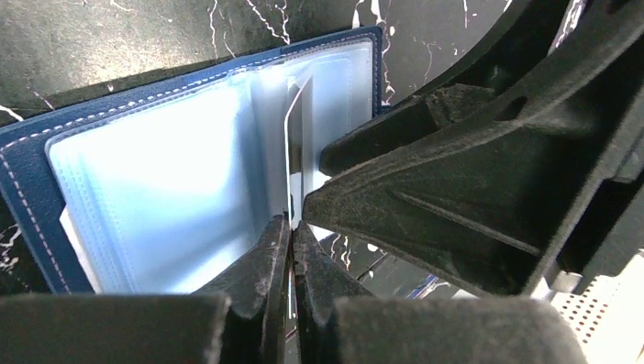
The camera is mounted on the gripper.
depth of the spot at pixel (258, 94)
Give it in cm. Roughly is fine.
15 cm
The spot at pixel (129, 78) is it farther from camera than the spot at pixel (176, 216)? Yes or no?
No
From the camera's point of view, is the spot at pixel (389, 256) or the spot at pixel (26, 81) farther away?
The spot at pixel (389, 256)
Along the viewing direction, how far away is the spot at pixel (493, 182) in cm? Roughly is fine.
13 cm
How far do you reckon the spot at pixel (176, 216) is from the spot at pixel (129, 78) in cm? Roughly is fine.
5 cm
